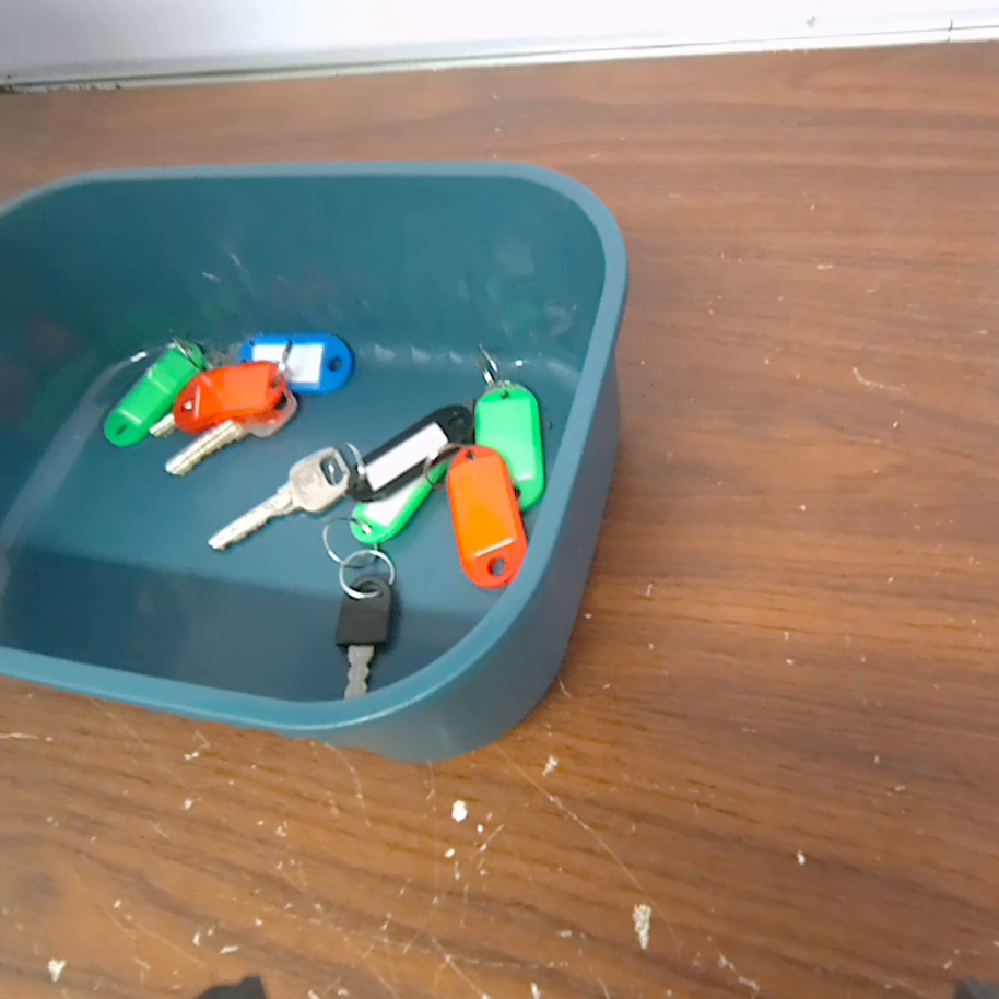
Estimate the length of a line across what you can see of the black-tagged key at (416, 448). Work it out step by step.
Actual size ~ 4.9 cm
Opposite edges: (352, 490), (471, 414)
Size in the image = sqrt((471 - 352)**2 + (490 - 414)**2) = 141 px
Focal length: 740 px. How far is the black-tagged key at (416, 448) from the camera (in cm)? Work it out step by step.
Distance from the camera = focal length * actual size / size in the image = 740 * 4.9 / 141 = 25.7 cm
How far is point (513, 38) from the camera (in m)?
0.39
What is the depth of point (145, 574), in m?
0.27
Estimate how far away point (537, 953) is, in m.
0.19
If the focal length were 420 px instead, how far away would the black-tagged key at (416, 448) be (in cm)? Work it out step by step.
Distance from the camera = focal length * actual size / size in the image = 420 * 4.9 / 141 = 14.6 cm
